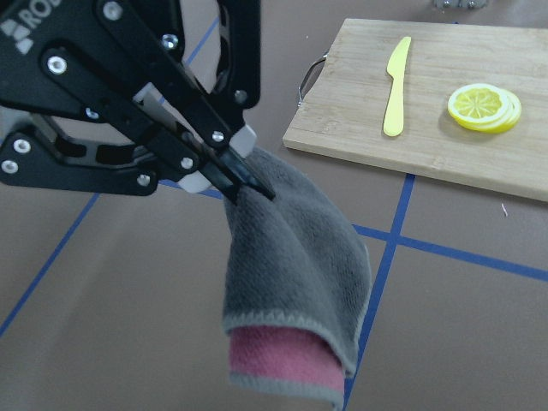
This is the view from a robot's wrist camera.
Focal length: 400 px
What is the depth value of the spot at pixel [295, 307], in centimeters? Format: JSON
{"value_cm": 15.5}

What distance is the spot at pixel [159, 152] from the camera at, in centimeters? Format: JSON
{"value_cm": 15.9}

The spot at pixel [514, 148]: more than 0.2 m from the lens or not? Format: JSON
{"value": true}

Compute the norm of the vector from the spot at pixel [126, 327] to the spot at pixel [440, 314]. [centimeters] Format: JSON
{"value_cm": 32.0}

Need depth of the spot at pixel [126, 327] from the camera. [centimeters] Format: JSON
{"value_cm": 42.9}

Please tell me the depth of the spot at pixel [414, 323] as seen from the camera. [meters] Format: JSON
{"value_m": 0.358}

